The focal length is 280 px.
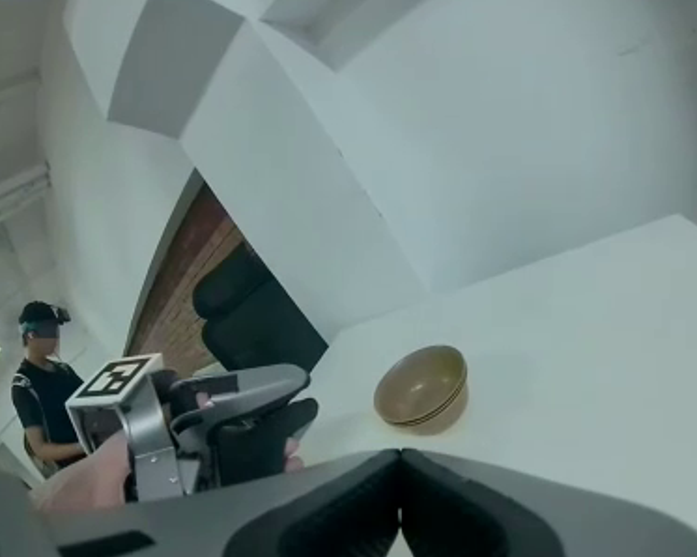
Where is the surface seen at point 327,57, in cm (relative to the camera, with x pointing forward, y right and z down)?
(60.6, -6.7, -52.8)

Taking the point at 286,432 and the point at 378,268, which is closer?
the point at 286,432

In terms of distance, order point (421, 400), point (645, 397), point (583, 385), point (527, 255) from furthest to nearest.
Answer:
point (527, 255), point (421, 400), point (583, 385), point (645, 397)

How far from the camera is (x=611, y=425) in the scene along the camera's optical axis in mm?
152

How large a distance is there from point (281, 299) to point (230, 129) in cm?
53.4

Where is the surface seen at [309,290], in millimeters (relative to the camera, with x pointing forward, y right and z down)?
(774, -107, 32)

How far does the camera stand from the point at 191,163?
83.5 centimetres

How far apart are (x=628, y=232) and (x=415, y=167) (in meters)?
0.402

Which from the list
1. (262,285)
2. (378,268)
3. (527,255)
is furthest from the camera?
(262,285)

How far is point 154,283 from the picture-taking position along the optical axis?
1.656 metres

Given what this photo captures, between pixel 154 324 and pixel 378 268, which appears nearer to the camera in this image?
pixel 378 268

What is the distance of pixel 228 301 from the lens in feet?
3.303

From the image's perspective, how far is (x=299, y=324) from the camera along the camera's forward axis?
95.0cm

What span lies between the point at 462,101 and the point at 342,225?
368mm

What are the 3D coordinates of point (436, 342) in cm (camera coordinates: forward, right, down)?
(43.5, 14.2, 10.4)

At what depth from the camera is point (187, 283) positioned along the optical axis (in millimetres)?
1468

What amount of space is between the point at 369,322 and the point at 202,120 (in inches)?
25.85

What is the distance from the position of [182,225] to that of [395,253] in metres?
1.073

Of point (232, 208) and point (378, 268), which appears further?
point (232, 208)

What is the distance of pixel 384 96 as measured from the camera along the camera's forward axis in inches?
23.55

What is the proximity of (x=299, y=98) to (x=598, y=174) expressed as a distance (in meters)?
0.624

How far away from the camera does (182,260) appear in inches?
54.36

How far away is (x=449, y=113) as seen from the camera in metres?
0.548
